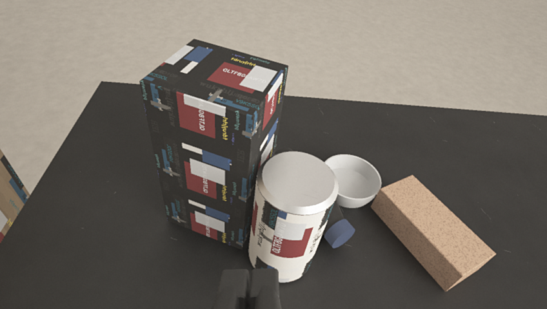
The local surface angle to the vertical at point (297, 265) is 0°.
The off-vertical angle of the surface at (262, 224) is 0°.
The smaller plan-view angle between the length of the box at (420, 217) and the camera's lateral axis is 61°.
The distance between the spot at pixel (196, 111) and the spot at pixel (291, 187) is 9.1 cm.
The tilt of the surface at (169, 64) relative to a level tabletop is 0°.
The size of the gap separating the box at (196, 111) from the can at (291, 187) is 0.5 cm.
